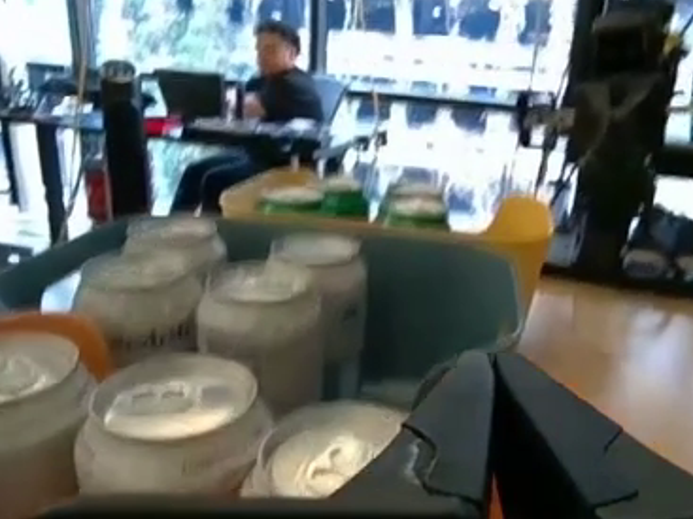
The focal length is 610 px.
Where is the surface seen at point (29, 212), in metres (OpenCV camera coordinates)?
(-1.984, -0.295, 4.108)

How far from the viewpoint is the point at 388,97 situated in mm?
3419

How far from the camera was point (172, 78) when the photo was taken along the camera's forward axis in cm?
288.6

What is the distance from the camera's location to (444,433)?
0.072 m

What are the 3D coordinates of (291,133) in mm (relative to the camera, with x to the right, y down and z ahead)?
(-195, -469, 2324)

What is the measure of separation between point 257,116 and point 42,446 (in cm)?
280.8

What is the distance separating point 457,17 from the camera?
3.225m

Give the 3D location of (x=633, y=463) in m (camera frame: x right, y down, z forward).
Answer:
(0.031, 0.022, 0.062)

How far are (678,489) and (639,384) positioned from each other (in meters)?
0.479

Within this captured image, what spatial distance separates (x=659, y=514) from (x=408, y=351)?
1.334ft

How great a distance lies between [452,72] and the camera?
3.315 m

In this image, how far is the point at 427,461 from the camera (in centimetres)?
6.5

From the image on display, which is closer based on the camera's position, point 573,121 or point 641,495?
point 641,495

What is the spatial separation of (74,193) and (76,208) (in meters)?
0.332

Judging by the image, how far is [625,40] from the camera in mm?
508

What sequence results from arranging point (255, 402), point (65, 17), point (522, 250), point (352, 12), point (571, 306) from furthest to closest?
point (65, 17) → point (352, 12) → point (571, 306) → point (522, 250) → point (255, 402)

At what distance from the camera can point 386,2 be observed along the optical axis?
3319mm

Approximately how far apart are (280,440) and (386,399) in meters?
0.253

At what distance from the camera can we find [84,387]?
24.1 cm

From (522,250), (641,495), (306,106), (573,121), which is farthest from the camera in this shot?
(306,106)

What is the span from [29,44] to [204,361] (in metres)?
4.439

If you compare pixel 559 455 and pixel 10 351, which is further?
pixel 10 351

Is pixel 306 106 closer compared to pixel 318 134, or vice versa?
pixel 318 134
